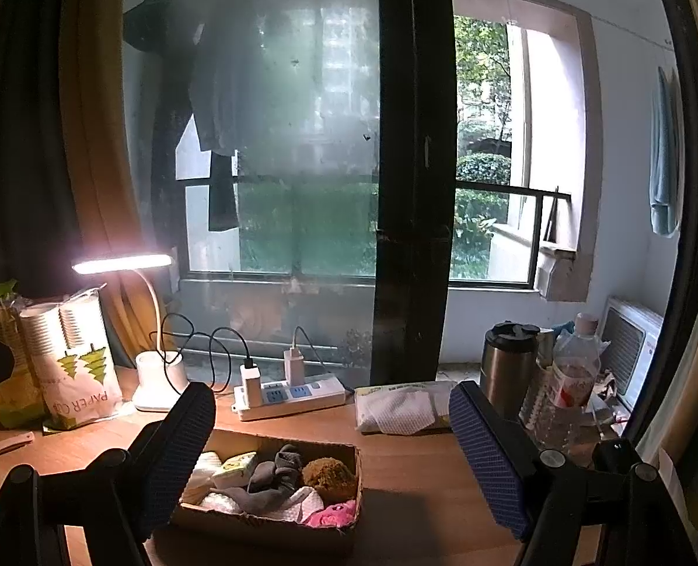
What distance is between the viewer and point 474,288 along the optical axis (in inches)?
84.45

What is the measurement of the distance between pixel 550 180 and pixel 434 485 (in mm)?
2344

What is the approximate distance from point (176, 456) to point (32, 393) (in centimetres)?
60.4

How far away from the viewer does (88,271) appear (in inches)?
16.16

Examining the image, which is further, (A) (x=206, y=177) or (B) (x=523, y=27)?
(B) (x=523, y=27)

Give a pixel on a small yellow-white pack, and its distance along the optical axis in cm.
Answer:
(236, 466), 36.4 cm

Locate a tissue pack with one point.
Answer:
(399, 407)

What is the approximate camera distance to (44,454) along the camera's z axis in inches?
14.16

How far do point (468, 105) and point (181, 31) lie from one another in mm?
2053

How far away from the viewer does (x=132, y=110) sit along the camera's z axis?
22.94 inches

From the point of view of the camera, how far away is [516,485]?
7.1 centimetres

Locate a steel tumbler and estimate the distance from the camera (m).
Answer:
(508, 369), 0.490 m

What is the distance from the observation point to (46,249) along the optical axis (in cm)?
47.6

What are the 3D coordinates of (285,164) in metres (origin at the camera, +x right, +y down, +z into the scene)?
(-0.120, -0.227, 0.651)

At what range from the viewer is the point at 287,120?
62.6 centimetres

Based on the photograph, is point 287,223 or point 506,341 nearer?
point 506,341

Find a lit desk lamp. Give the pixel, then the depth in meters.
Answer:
(123, 263), 0.421 meters

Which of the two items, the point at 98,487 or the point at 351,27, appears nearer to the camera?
the point at 98,487

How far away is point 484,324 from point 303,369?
6.019 ft

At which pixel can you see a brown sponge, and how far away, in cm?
(330, 477), 36.1 cm

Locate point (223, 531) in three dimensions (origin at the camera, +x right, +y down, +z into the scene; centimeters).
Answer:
(-13.5, 27.5, 30.9)

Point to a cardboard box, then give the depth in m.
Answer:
(274, 530), 0.295 m

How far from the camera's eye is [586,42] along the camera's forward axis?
1.507 meters
